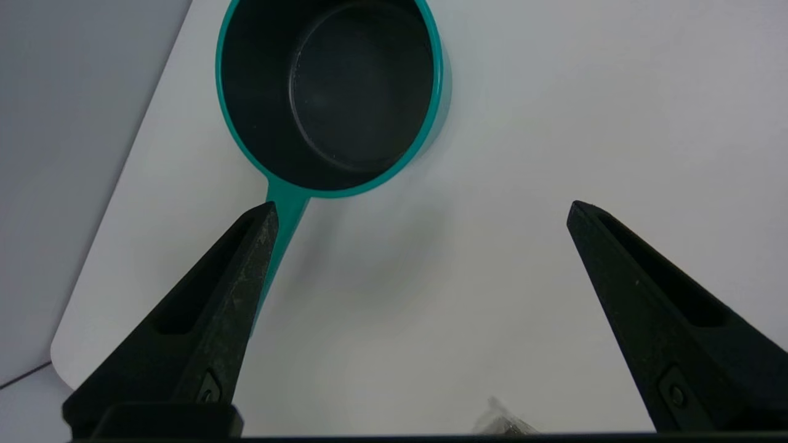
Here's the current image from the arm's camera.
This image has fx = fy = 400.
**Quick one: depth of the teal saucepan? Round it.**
0.25m.

